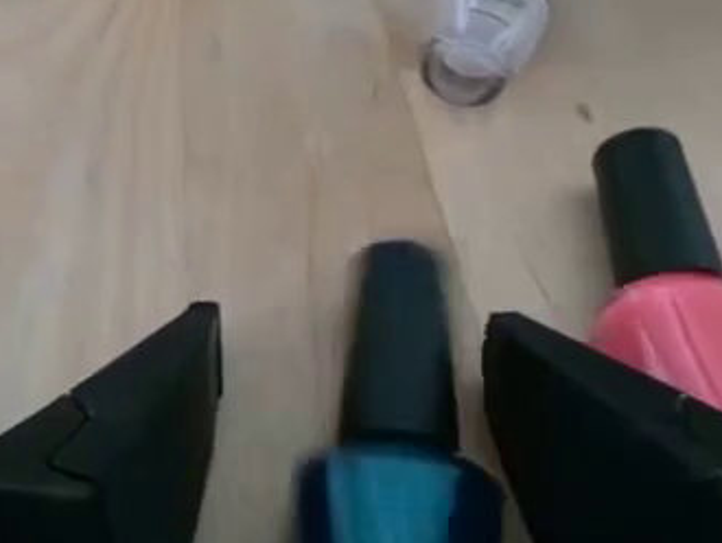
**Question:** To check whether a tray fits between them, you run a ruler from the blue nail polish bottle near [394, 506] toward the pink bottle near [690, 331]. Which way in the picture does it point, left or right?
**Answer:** right

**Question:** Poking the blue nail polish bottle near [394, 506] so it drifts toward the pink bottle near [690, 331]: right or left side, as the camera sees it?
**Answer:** left

